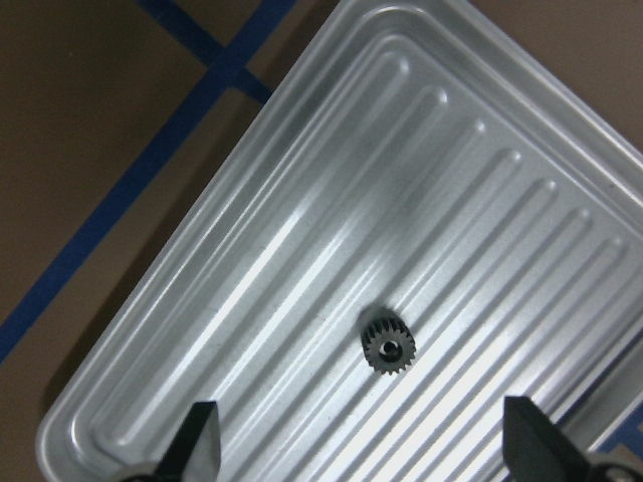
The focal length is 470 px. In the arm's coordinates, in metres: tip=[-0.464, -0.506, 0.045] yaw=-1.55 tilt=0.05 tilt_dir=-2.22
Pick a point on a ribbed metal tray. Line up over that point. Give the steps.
Ribbed metal tray: pixel (418, 175)
Where the gripper would land: (347, 359)
Gap right in the picture ~ 0.031 m
Gap up in the picture ~ 0.079 m
Picture right, in the arm's axes = (cos(yaw), sin(yaw)) = (cos(-1.55), sin(-1.55)) = (0.021, -1.000)
Picture up, in the arm's axes = (-sin(yaw), cos(yaw)) = (1.000, 0.021)
Move = gap right * picture right + gap up * picture up = 0.031 * (0.021, -1.000) + 0.079 * (1.000, 0.021) = (0.080, -0.029) m
New position = tip + move = (-0.464, -0.506) + (0.080, -0.029) = (-0.384, -0.535) m
Distance to move = sqrt(0.080**2 + (-0.029)**2) = 0.085 m
Lined up already (within 0.02 m)? 0.085 >= 0.02, so no
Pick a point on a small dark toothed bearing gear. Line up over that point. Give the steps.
Small dark toothed bearing gear: pixel (387, 338)
Where the gripper would land: (347, 359)
Gap right in the picture ~ 0.016 m
Gap up in the picture ~ 0.014 m
Picture right, in the arm's axes = (cos(yaw), sin(yaw)) = (cos(-1.55), sin(-1.55)) = (0.021, -1.000)
Picture up, in the arm's axes = (-sin(yaw), cos(yaw)) = (1.000, 0.021)
Move = gap right * picture right + gap up * picture up = 0.016 * (0.021, -1.000) + 0.014 * (1.000, 0.021) = (0.014, -0.016) m
New position = tip + move = (-0.464, -0.506) + (0.014, -0.016) = (-0.450, -0.522) m
Distance to move = sqrt(0.014**2 + (-0.016)**2) = 0.021 m
Lined up already (within 0.02 m)? 0.021 >= 0.02, so no
